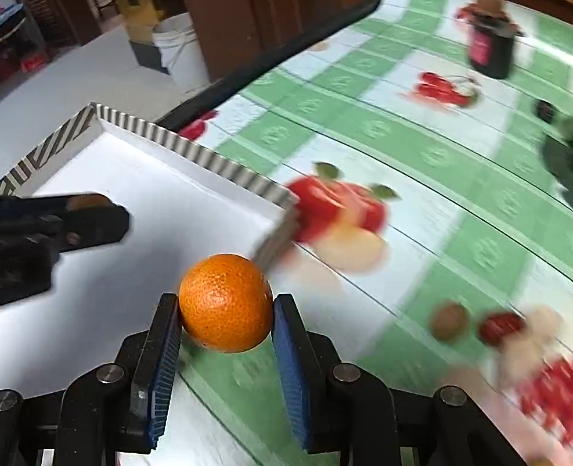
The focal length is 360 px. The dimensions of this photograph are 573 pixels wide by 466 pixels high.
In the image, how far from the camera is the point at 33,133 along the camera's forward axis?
186.2cm

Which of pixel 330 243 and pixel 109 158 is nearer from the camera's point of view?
pixel 330 243

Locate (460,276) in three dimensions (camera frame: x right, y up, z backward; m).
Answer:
(0.109, -0.027, -0.203)

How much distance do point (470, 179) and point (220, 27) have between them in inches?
58.11

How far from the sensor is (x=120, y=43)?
2.53 m

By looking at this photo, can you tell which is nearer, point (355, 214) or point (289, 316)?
point (289, 316)

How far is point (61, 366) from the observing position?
18.1 cm

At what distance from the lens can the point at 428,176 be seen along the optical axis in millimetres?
251

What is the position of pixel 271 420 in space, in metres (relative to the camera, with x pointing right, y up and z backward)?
(-0.004, -0.096, -0.167)

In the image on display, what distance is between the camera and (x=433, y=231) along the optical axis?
0.735ft

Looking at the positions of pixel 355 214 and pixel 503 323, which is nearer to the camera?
pixel 503 323

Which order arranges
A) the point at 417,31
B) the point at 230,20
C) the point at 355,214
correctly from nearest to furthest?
the point at 355,214 → the point at 417,31 → the point at 230,20

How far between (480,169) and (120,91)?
225.0 cm

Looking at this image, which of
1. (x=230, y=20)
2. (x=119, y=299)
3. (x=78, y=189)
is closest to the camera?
(x=119, y=299)

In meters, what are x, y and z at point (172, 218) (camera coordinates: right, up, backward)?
(-0.081, 0.010, -0.244)

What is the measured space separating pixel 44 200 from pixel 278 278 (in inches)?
5.56

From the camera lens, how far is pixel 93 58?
2.46 metres

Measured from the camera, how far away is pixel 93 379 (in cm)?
6.9

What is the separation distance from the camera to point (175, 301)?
11.2 cm

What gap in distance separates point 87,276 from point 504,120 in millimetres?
377

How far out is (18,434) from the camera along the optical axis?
1.98 inches

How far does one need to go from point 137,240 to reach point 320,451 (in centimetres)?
20.5

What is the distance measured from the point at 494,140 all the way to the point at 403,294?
0.567 feet
